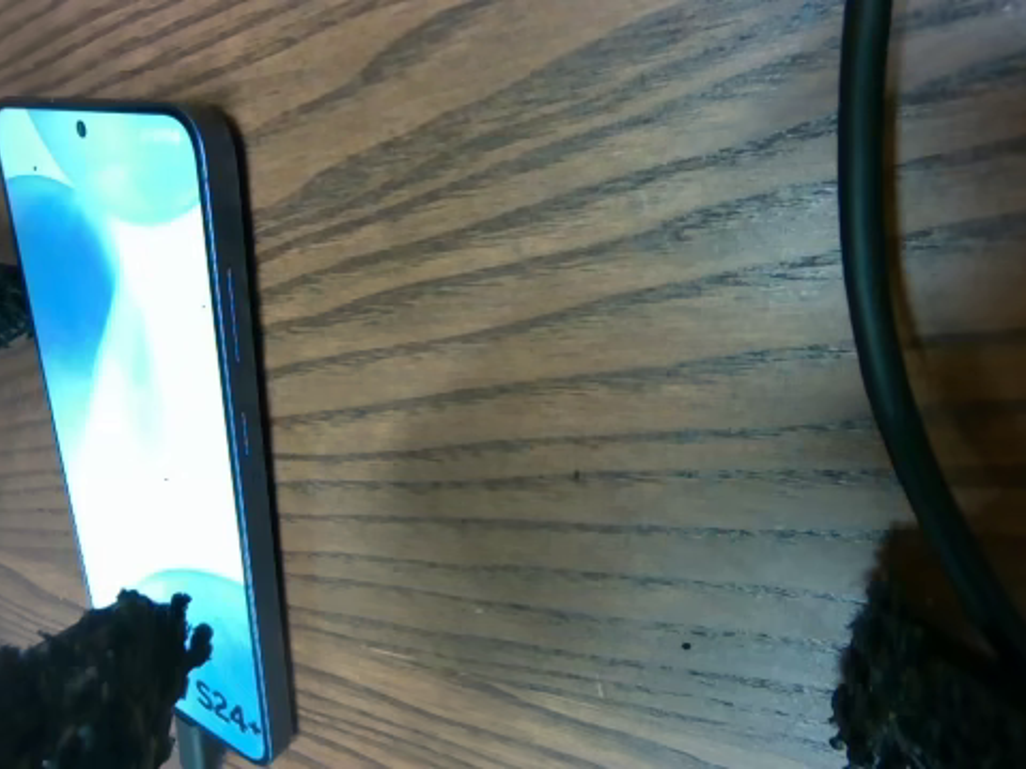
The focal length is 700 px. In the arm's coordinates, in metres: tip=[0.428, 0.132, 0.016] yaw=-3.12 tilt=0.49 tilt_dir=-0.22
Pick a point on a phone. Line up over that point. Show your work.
Phone: pixel (118, 169)
Spot straight below the gripper: (594, 546)
Gap right in the image ≈ -0.100 m
Gap up in the image ≈ 0.060 m
Image right, in the arm's axes = (cos(yaw), sin(yaw)) = (cos(-3.12), sin(-3.12)) = (-1.000, -0.022)
Image up, in the arm's axes = (-sin(yaw), cos(yaw)) = (0.022, -1.000)
Move = gap right × image right + gap up × image up = -0.100 × (-1.000, -0.022) + 0.060 × (0.022, -1.000) = (0.101, -0.058) m
Goal = tip + move = (0.428, 0.132) + (0.101, -0.058) = (0.529, 0.074) m
Length of the move = √(0.101² + (-0.058)²) = 0.116 m
Already lined up (within 0.02 m)? 0.116 ≥ 0.02, so no
